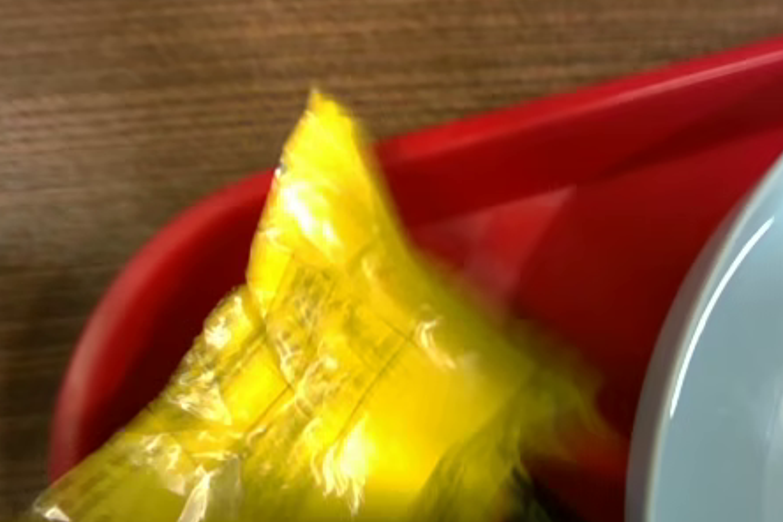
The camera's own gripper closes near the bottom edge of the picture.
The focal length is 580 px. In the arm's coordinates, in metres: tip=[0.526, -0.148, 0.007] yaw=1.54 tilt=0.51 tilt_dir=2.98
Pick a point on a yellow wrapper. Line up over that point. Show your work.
Yellow wrapper: at (293, 491)
Where the gripper would land: (345, 501)
Offset right in the picture ≈ -0.008 m
Offset up in the picture ≈ 0.007 m
Picture right, in the arm's axes = (cos(yaw), sin(yaw)) = (cos(1.54), sin(1.54)) = (0.031, 1.000)
Picture up, in the arm's axes = (-sin(yaw), cos(yaw)) = (-1.000, 0.031)
Move = offset right × picture right + offset up × picture up = -0.008 × (0.031, 1.000) + 0.007 × (-1.000, 0.031) = (-0.007, -0.008) m
Target = tip + move = (0.526, -0.148) + (-0.007, -0.008) = (0.519, -0.156) m
Length of the move = √((-0.007)² + (-0.008)²) = 0.011 m
Lined up to begin with (within 0.02 m)? 0.011 < 0.02, so yes
